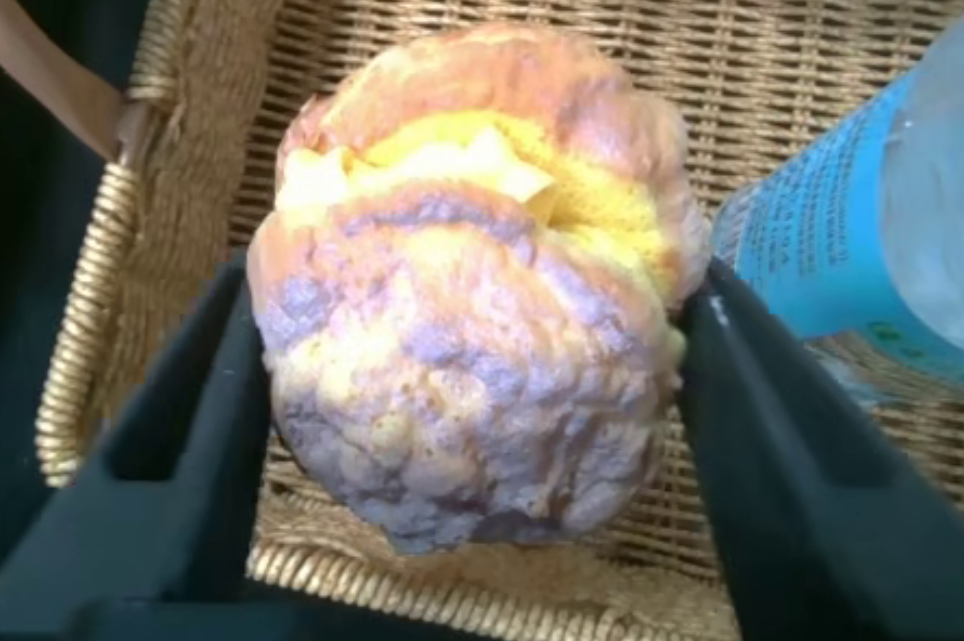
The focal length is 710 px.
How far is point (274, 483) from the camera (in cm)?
21.6
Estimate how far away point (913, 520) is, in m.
0.070
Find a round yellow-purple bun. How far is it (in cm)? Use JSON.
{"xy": [475, 278], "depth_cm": 8.2}
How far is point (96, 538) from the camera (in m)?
0.070
